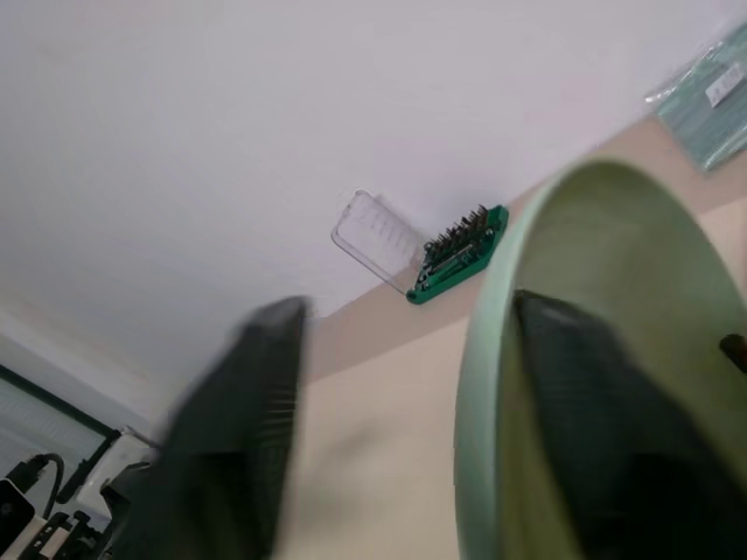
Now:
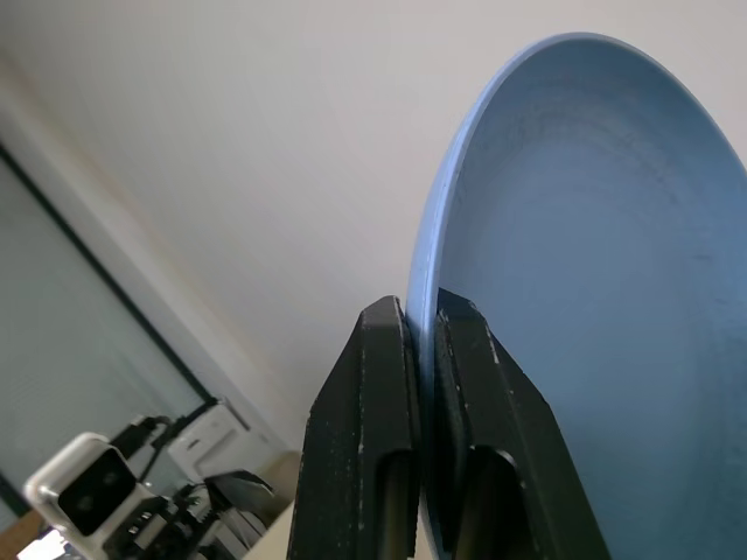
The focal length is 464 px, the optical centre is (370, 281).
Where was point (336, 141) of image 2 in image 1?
[168, 154]
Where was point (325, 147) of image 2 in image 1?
[157, 161]
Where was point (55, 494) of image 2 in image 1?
out of view
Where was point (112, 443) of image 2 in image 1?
on the gripper
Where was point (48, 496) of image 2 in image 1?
out of view
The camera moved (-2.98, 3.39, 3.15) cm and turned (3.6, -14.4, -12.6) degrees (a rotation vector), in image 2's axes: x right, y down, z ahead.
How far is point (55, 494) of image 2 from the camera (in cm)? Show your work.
In image 1: out of view, so can't triangulate
Depth by eye: about 25.4 cm
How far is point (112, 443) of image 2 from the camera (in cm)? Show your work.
In image 1: it moves with the camera, so can't triangulate
Depth by eye: about 29.1 cm
